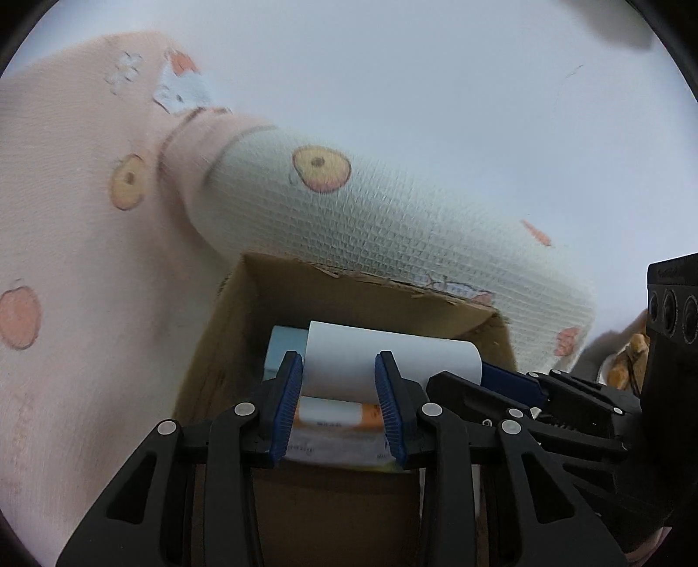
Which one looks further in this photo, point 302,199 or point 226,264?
point 226,264

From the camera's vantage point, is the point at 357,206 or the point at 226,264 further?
the point at 226,264

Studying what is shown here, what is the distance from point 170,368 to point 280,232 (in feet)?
0.775

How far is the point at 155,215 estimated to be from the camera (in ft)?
0.906

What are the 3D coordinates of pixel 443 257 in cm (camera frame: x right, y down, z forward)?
(9.6, -3.1, 24.6)

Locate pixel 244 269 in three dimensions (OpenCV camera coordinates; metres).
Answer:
(-0.083, -0.016, 0.211)

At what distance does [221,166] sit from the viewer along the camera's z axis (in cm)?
23.0

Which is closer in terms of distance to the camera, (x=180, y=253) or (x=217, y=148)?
(x=217, y=148)

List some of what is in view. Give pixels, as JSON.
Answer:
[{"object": "patterned blanket", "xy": [86, 261]}, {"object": "open cardboard box", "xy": [349, 296]}, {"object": "white roll", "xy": [347, 357]}]

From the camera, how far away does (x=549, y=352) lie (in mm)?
286

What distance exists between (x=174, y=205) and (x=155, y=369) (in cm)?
21.6

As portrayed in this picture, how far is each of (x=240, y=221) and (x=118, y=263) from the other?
17.9 centimetres

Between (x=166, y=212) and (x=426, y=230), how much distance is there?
308mm

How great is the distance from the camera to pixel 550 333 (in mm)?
269

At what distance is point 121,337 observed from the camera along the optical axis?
0.254m

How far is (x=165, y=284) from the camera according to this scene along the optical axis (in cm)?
31.9

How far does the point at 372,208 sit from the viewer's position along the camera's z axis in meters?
0.246

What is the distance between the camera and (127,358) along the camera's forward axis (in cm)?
25.7
